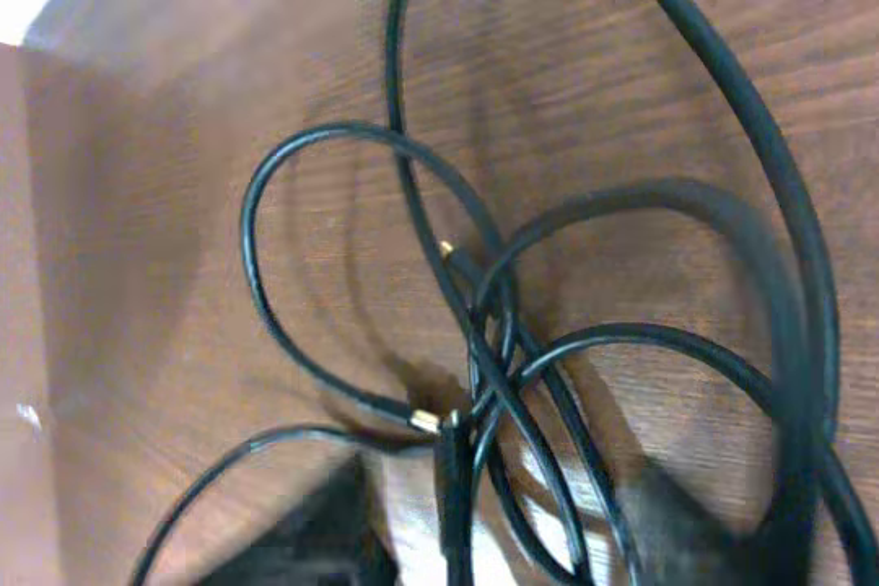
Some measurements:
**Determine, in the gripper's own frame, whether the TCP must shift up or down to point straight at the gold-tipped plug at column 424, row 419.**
Down

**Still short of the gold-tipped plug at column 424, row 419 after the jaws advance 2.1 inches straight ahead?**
Yes

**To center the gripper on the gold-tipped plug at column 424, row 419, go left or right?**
Left

